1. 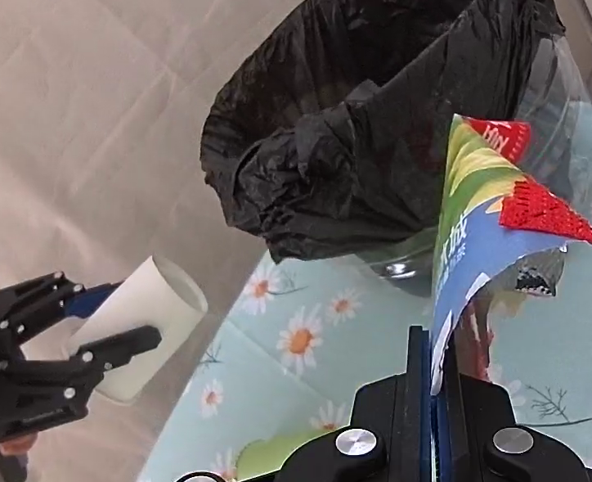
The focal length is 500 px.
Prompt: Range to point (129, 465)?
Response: 75.0 centimetres.

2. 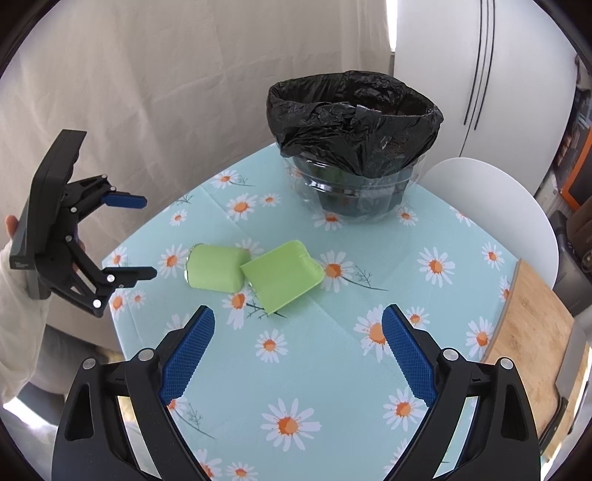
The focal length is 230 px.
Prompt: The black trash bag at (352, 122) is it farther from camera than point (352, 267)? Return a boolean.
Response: False

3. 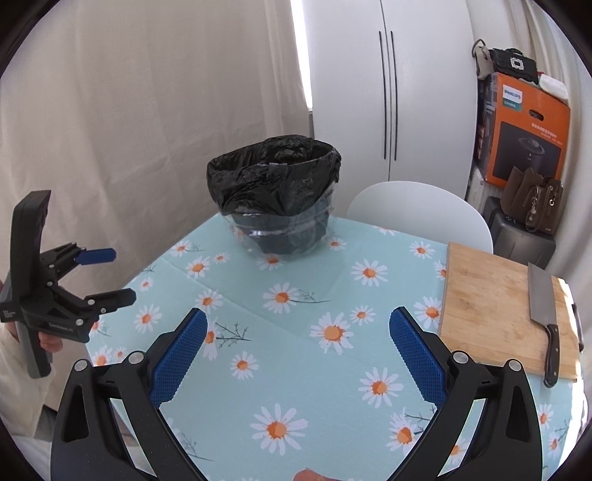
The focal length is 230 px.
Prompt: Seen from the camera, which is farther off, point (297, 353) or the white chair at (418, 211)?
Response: The white chair at (418, 211).

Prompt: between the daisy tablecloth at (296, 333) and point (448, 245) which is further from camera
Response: Point (448, 245).

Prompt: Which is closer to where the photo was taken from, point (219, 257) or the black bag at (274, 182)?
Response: The black bag at (274, 182).

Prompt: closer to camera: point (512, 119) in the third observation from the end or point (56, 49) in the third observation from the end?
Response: Point (512, 119) in the third observation from the end.

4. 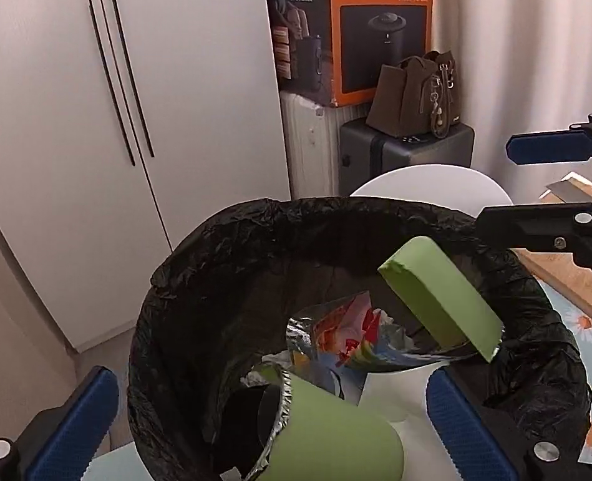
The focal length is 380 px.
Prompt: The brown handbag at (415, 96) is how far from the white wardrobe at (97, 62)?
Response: 86.5 centimetres.

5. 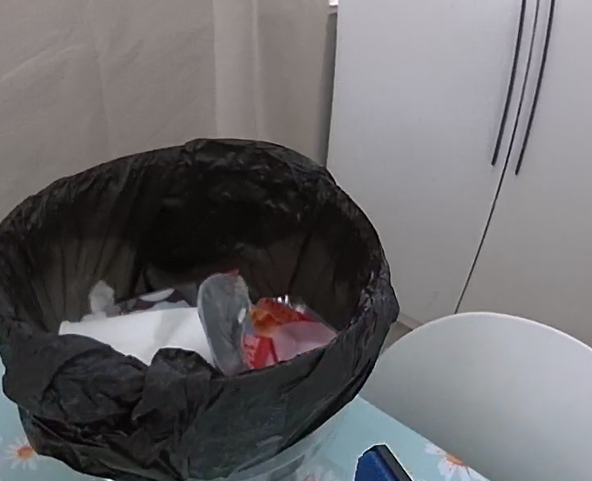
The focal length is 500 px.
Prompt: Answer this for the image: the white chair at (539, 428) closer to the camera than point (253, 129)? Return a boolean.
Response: True

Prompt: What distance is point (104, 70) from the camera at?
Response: 69.7 centimetres.

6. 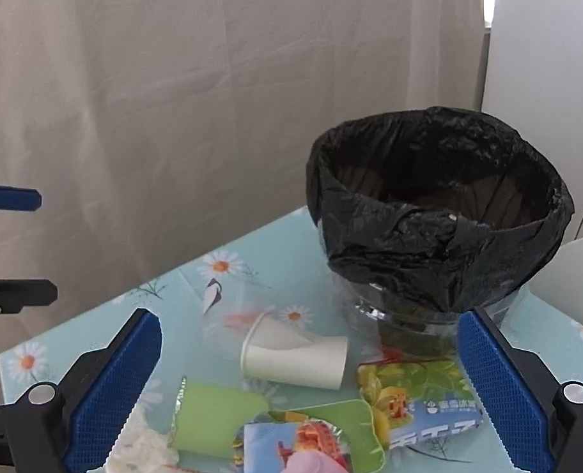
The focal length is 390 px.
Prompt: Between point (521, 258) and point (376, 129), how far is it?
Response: 22.8 centimetres.

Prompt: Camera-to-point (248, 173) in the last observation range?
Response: 77.9 centimetres.

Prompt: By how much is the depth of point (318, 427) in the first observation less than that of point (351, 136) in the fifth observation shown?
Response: 98.5 centimetres.

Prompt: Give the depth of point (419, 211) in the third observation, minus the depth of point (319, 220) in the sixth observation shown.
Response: 12.0 centimetres.

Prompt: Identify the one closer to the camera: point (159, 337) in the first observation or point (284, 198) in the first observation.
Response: Point (284, 198) in the first observation.

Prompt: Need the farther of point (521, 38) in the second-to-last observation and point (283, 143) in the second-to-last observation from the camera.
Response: Point (283, 143) in the second-to-last observation.

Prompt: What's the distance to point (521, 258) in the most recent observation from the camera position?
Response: 25.9 centimetres.

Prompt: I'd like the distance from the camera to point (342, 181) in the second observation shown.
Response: 26.3 centimetres.

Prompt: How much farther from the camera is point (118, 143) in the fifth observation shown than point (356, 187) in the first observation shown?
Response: 55.6 centimetres.

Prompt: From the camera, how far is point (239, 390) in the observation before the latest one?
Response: 20.0 centimetres.

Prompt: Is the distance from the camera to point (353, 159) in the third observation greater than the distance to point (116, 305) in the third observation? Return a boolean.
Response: True

